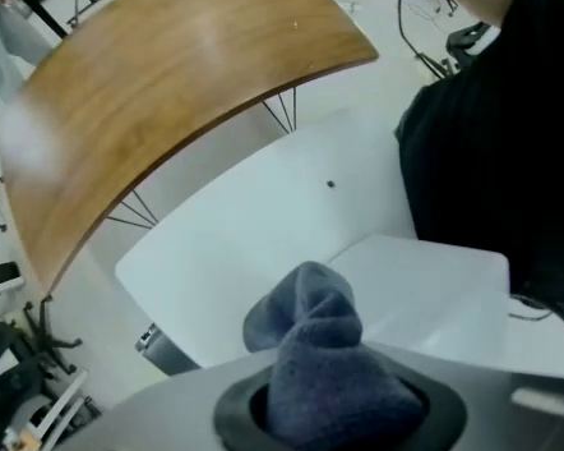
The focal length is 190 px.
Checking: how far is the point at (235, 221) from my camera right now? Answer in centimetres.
31.8 cm, roughly.

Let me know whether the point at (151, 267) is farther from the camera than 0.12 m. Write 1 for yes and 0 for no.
1

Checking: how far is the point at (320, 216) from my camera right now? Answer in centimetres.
It's roughly 33.6 cm from the lens.

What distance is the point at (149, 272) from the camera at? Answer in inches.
Depth: 11.8 in.

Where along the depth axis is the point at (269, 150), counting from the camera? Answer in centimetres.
Close to 32.8 cm.

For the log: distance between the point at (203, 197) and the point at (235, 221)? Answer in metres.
Just about 0.064 m.

